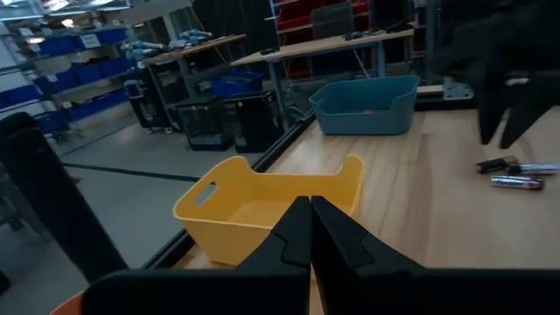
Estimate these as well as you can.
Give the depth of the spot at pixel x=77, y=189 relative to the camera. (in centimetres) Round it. 100 centimetres
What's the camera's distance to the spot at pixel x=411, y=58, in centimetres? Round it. 321 centimetres
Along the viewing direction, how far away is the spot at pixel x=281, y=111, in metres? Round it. 2.88 metres
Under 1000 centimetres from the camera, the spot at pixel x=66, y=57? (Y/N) Y
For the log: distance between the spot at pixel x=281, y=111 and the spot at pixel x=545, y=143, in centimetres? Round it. 254 centimetres
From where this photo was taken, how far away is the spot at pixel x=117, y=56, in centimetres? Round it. 458 centimetres
